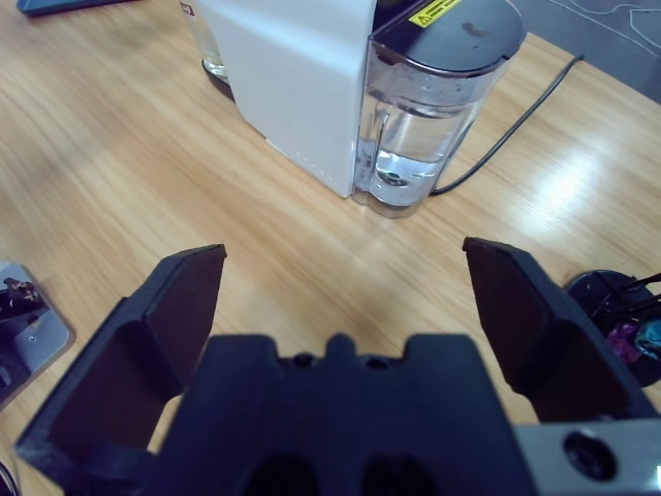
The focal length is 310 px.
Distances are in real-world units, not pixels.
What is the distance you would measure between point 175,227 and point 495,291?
12.15 inches

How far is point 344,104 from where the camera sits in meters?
0.225

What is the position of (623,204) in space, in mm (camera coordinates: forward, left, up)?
(342, -323, 67)

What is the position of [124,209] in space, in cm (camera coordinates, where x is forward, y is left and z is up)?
(32.0, 22.5, 5.6)

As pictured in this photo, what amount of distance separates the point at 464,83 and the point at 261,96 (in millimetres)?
201

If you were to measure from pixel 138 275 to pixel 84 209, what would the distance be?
0.348 ft

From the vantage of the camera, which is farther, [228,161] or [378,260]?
[228,161]

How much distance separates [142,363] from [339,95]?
8.27 inches

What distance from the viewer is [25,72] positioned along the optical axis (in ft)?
1.304

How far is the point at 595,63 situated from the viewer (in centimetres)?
157.6

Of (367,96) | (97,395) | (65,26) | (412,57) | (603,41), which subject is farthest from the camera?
(603,41)

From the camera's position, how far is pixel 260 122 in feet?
1.116

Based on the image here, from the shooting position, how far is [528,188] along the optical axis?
0.347 meters

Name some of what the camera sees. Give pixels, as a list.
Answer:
- clear water tank [434, 115]
- black cable [515, 127]

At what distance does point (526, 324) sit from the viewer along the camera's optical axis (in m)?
0.086

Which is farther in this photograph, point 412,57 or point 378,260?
point 378,260

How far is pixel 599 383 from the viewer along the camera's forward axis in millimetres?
67

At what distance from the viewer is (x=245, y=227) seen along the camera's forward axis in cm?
31.6
